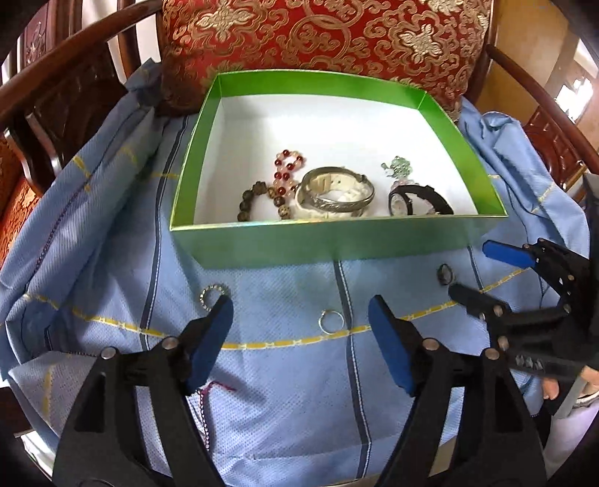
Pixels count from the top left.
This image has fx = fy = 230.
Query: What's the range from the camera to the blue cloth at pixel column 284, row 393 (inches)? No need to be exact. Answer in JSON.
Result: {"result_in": 6}
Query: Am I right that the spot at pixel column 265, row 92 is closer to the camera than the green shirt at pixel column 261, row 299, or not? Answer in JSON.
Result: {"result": null}
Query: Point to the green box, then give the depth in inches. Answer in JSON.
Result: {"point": [337, 239], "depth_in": 6}
